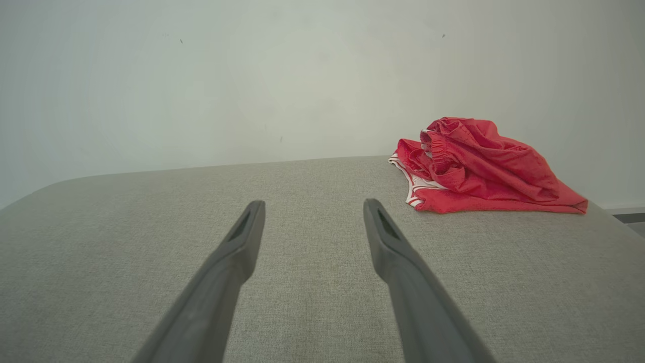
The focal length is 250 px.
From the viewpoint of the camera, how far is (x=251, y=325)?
0.20m

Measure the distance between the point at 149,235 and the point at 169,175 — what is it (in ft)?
0.65

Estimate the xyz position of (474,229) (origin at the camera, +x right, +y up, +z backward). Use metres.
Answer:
(0.172, -0.033, -0.274)

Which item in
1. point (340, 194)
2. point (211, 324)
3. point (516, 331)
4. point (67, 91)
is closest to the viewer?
point (211, 324)

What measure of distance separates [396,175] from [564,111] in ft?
1.71

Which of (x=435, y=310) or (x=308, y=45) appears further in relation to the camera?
(x=308, y=45)

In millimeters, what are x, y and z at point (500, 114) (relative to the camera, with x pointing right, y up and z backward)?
(427, 205, -578)

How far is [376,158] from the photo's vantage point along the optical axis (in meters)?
0.47

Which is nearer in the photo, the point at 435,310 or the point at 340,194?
the point at 435,310

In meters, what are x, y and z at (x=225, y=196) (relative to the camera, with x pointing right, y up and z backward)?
(-0.143, 0.006, -0.367)

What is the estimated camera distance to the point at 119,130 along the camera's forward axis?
25.49 inches

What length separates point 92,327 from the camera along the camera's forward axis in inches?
8.28

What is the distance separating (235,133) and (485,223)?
580mm

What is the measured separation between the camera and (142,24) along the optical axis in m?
0.53

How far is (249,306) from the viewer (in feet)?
0.71

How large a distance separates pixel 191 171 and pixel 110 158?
41.1 centimetres

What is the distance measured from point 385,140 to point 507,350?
20.61 inches

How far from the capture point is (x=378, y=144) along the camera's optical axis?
0.63m

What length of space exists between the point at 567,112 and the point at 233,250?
81.6 centimetres

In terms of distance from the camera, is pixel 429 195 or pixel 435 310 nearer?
pixel 435 310

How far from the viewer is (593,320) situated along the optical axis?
0.18 meters

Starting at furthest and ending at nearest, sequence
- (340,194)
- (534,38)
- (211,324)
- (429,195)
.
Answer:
1. (534,38)
2. (340,194)
3. (429,195)
4. (211,324)

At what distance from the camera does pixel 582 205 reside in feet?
0.95
